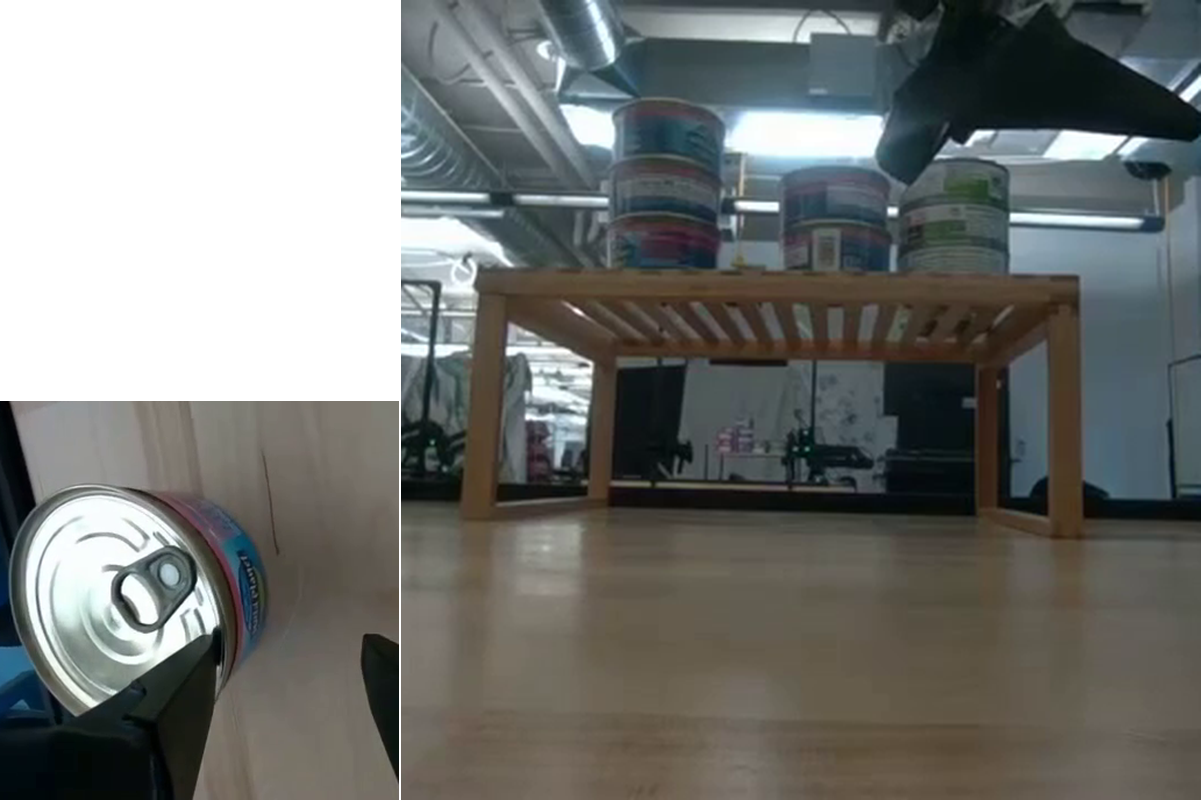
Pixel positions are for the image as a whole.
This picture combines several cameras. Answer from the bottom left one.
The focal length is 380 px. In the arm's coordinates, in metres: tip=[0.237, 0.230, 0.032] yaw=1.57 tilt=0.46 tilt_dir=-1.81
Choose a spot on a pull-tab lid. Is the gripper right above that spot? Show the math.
Pull-tab lid: at (121, 602)
Spot straight below the gripper: (324, 621)
Gap right in the picture ≈ -0.047 m
Gap up in the picture ≈ 0.014 m
Picture right, in the arm's axes = (cos(yaw), sin(yaw)) = (cos(1.57), sin(1.57)) = (0.001, 1.000)
Picture up, in the arm's axes = (-sin(yaw), cos(yaw)) = (-1.000, 0.001)
Move = gap right × picture right + gap up × picture up = -0.047 × (0.001, 1.000) + 0.014 × (-1.000, 0.001) = (-0.014, -0.047) m
New position = tip + move = (0.237, 0.230) + (-0.014, -0.047) = (0.223, 0.183) m
Distance to move = √((-0.014)² + (-0.047)²) = 0.049 m
Lined up (within 0.02 m)? 0.049 ≥ 0.02, so no
